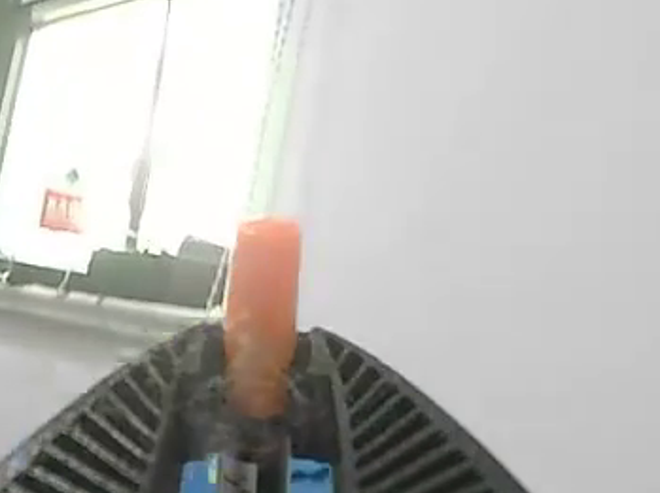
Could you estimate how far point <42, 269> is from the camera? 102.5 centimetres.
How far apart, point to point, are point <420, 359> and point <42, 269>? 57.3 centimetres.
point <420, 359> further than 30 centimetres from cam
Yes or no? Yes.
I want the one farther from the camera, point <394, 6> or point <140, 442>. Point <394, 6>.
I'm trying to figure out how much farther back point <67, 82> is than point <252, 169>. Any idea? 60.1 centimetres.
